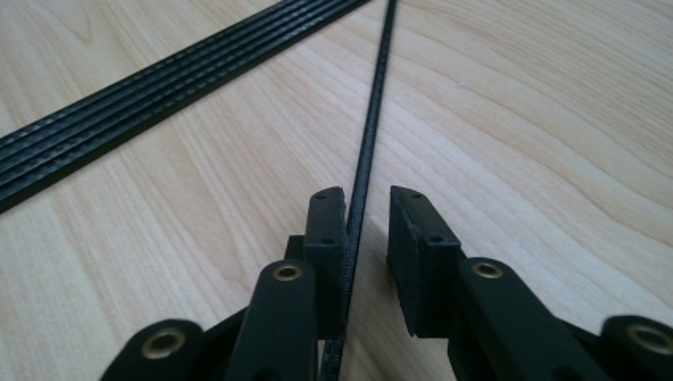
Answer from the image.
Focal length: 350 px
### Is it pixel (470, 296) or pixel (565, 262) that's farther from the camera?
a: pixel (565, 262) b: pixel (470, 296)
a

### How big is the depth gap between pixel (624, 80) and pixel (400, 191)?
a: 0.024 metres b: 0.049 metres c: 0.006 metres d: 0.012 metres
b

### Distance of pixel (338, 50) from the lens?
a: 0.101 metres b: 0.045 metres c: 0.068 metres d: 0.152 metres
d

